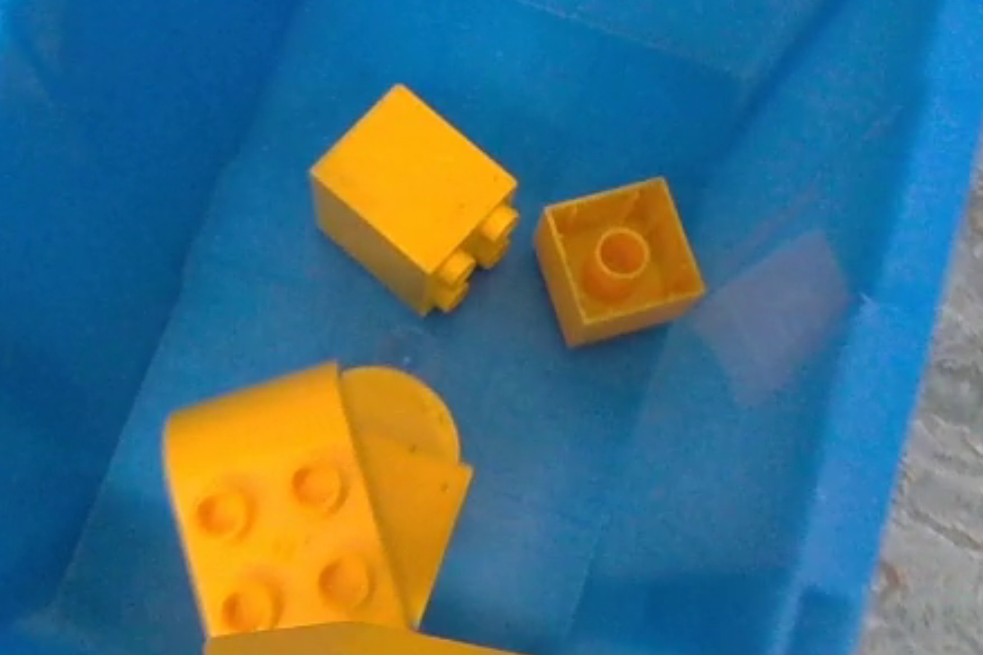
Looking at the yellow lego at (411, 200), how wide is it?

4.9 cm

In this picture, how far from the camera is the blue bin at (59, 245)?

16.5 cm

Depth estimate for the yellow lego at (411, 200), please.

20.5 cm

